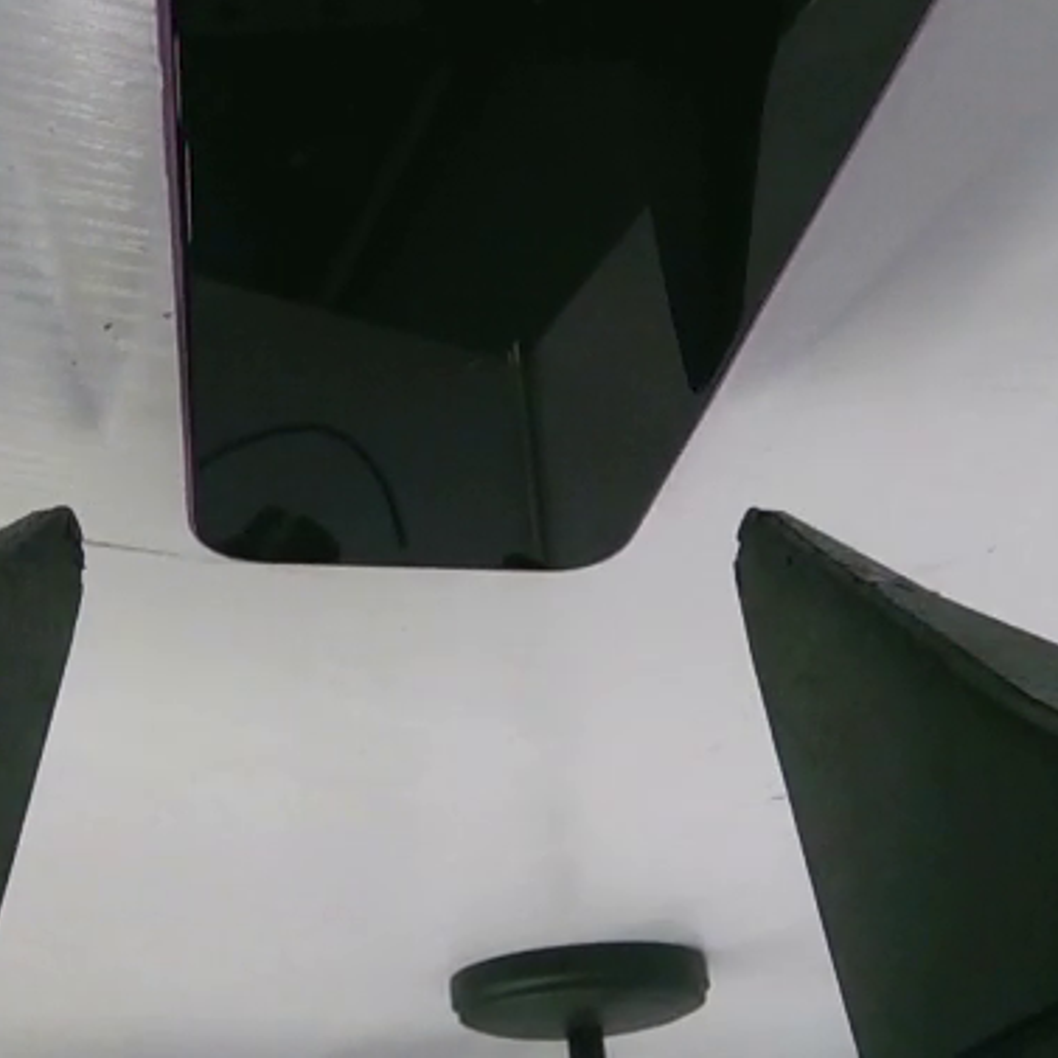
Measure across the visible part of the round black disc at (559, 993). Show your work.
True span ≈ 10.8 cm
Opposite edges: (453, 1004), (707, 978)
Span in the image = √((707 − 453)² + (1004 − 978)²) = 255 px
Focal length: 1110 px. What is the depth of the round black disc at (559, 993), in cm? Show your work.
Distance from the camera = focal length × true span ÷ span in the image = 1110 × 10.8 ÷ 255 = 47.0 cm
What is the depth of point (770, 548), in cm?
13.5
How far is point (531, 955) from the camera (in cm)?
44.3
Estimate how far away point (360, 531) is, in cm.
17.5
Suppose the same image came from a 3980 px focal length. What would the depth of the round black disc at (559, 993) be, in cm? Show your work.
Distance from the camera = focal length × true span ÷ span in the image = 3980 × 10.8 ÷ 255 = 168.6 cm
